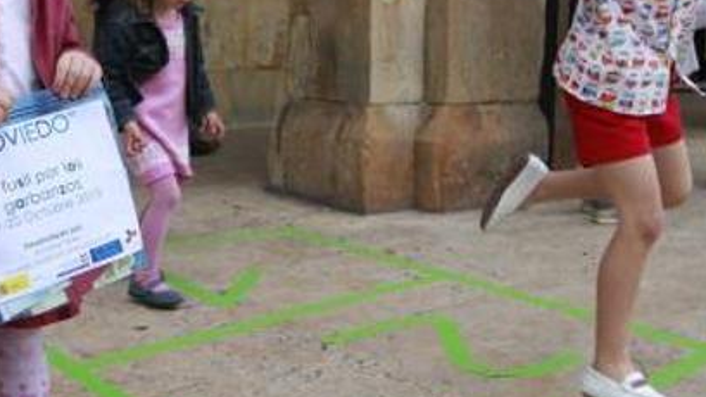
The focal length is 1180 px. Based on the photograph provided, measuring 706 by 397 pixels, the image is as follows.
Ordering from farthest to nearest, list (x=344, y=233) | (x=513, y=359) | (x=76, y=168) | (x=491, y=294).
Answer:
(x=344, y=233), (x=491, y=294), (x=513, y=359), (x=76, y=168)

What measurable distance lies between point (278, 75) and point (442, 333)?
18.5ft

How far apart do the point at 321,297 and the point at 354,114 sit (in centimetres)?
163

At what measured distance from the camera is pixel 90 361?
3321 mm

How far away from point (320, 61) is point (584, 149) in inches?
113

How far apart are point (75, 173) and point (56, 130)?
0.08 m

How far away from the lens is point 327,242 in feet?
15.9

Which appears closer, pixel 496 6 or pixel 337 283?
pixel 337 283

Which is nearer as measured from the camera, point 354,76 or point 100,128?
point 100,128

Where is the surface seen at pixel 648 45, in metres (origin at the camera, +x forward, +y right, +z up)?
(2.95, 0.72, 0.37)

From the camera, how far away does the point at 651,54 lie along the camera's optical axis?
2936 mm

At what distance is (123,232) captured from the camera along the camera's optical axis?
2.14m

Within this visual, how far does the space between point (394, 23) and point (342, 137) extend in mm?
573

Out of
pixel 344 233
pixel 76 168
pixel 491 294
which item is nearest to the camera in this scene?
pixel 76 168

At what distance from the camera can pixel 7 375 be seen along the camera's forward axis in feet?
7.54

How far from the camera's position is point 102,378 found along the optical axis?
10.4 ft

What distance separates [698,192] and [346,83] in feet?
6.21

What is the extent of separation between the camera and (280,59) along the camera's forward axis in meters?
9.00

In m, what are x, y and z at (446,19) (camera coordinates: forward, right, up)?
(5.48, 0.42, 0.82)

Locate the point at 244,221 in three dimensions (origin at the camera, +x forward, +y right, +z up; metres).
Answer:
(5.24, -0.49, -0.10)

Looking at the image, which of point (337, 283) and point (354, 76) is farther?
point (354, 76)

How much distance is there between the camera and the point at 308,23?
5.75m

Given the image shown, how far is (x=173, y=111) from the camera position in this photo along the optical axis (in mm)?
3921
